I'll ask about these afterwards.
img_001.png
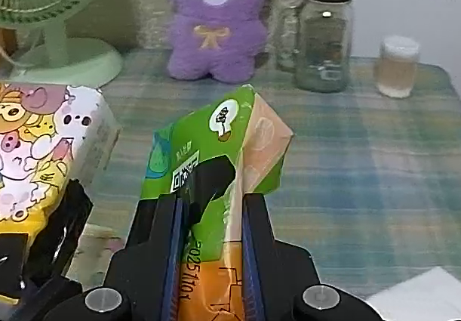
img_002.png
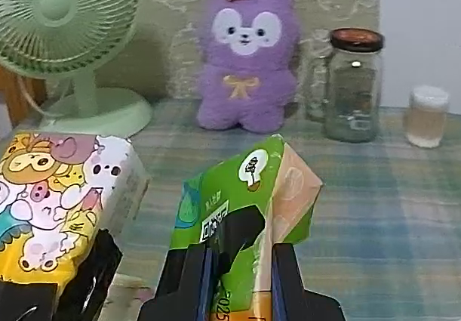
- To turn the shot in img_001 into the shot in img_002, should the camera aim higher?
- Yes
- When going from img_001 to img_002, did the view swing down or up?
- Up
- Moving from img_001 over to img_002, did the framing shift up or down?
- Up
